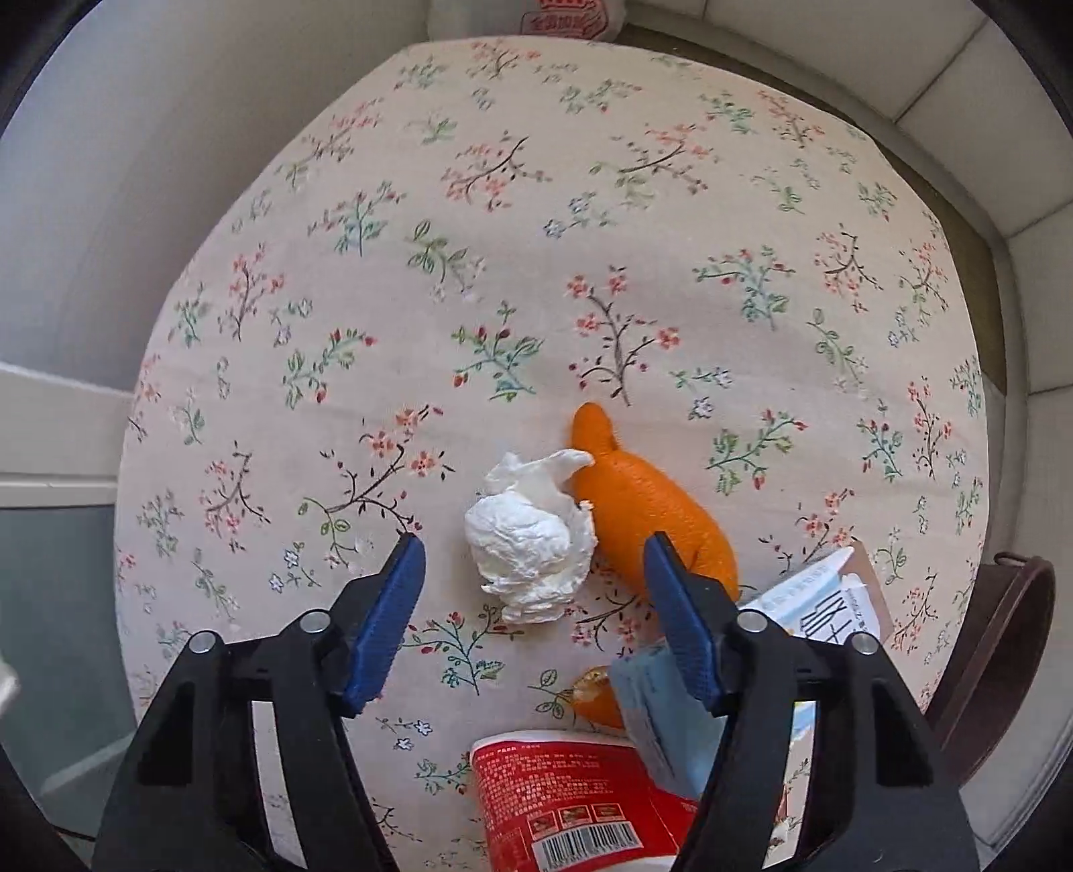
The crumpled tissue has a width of 4.6 centimetres.
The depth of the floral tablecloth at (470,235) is 17.7 centimetres.
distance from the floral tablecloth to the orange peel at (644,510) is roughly 14.4 centimetres
